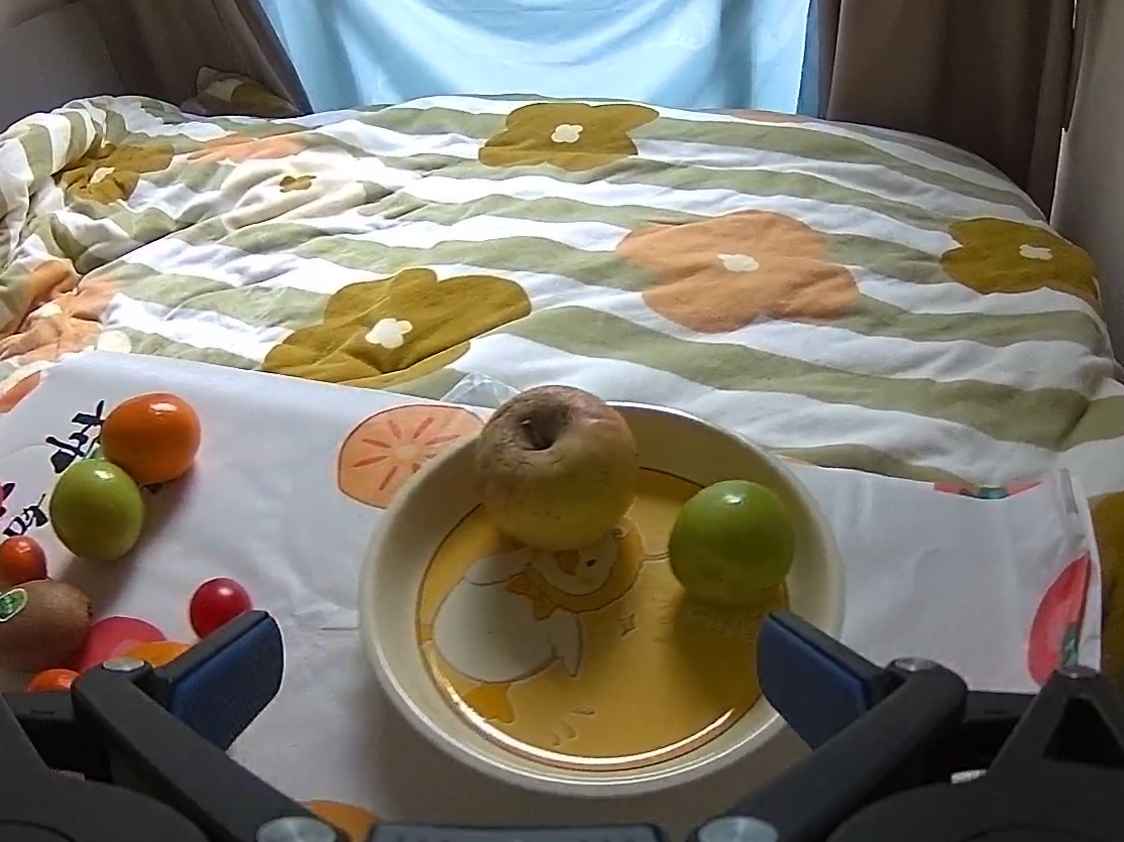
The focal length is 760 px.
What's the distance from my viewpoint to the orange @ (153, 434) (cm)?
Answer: I'd say 39.8 centimeters.
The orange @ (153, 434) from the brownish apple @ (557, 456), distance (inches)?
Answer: Approximately 9.5 inches.
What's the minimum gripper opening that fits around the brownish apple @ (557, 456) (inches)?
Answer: It measures about 2.7 inches.
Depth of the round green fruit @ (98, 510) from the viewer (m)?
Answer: Depth: 0.358 meters.
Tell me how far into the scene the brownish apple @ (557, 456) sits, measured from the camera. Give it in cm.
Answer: 31.3 centimeters.
